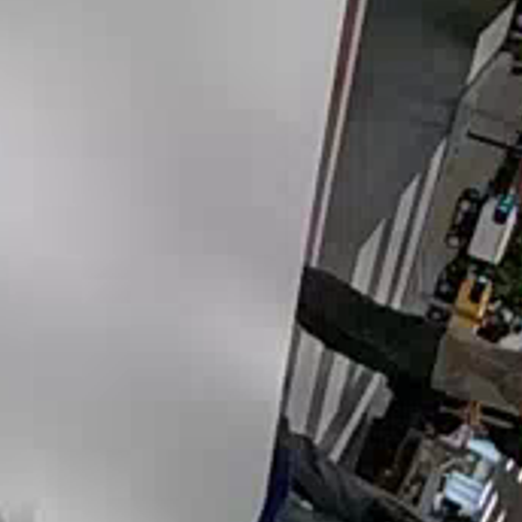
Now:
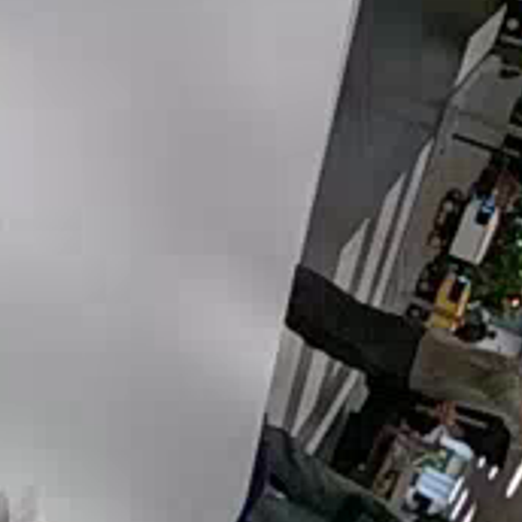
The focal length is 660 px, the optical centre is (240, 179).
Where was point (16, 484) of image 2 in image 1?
[16, 488]
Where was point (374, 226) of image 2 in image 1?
[391, 226]
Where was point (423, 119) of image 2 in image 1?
[435, 119]
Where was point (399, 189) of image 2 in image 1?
[414, 189]
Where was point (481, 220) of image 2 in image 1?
[498, 218]
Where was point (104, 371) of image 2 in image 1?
[100, 371]
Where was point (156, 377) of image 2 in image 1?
[157, 378]
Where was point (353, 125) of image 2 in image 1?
[364, 127]
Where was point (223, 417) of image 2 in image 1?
[232, 420]
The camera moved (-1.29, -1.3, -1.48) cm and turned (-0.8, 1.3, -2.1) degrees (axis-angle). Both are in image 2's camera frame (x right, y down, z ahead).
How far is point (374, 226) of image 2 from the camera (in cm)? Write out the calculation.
Same point in image 1: (391, 226)
Lens distortion: small
Corrected for the turn = (391, 226) rotated by (0.8, -1.3, 2.1) degrees = (374, 222)
Shift in y = 222 - 226 = -4 px, too small to triangulate
Depth ≈ 537.4 cm
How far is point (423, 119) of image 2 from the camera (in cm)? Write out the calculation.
Same point in image 1: (435, 119)
Lens distortion: small
Corrected for the turn = (435, 119) rotated by (0.8, -1.3, 2.1) degrees = (421, 117)
Shift in x = 421 - 423 = -2 px, too small to triangulate
Depth ≈ 551.5 cm
